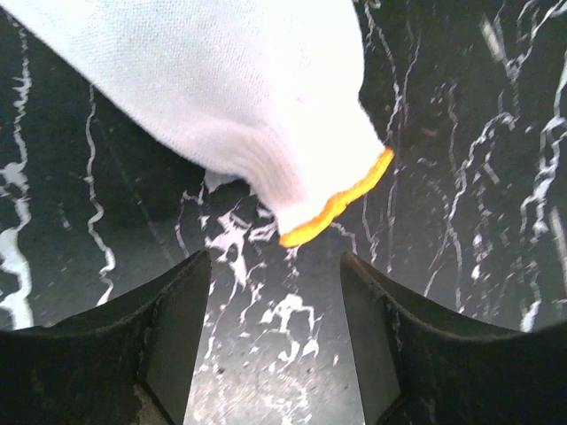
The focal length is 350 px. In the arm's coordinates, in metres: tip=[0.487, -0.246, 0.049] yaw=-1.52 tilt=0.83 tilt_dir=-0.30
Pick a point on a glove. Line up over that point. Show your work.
Glove: pixel (244, 86)
Spot straight below the gripper: (252, 244)
Error right in the image ≈ -0.006 m
Error up in the image ≈ 0.077 m
Image right, in the arm's axes = (cos(yaw), sin(yaw)) = (cos(-1.52), sin(-1.52)) = (0.051, -0.999)
Image up, in the arm's axes = (-sin(yaw), cos(yaw)) = (0.999, 0.051)
Move = error right · image right + error up · image up = -0.006 · (0.051, -0.999) + 0.077 · (0.999, 0.051) = (0.077, 0.010) m
Target = tip + move = (0.487, -0.246) + (0.077, 0.010) = (0.564, -0.236) m
Length of the move = √(0.077² + 0.010²) = 0.078 m
Lined up before the move (within 0.02 m)? 0.078 ≥ 0.02, so no
